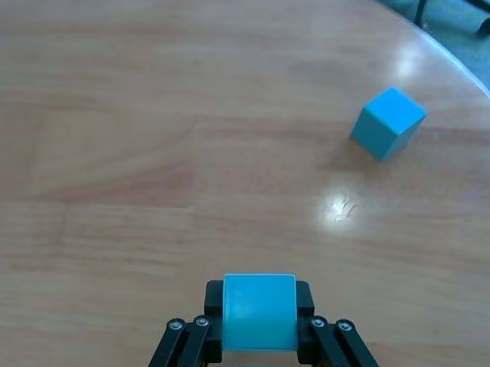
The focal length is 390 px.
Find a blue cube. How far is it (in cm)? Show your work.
Pixel: (387, 122)
Edges: (366, 148), (409, 96)
Apparent span = sqrt((409 - 366)^2 + (148 - 96)^2) = 67 px
Physical span: about 4.2 cm
Distance = focal length * physical span / apparent span = 390 * 4.2 / 67 = 24.4 cm
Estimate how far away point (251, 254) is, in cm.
22.6
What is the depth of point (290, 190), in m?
0.248
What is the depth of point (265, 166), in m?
0.258
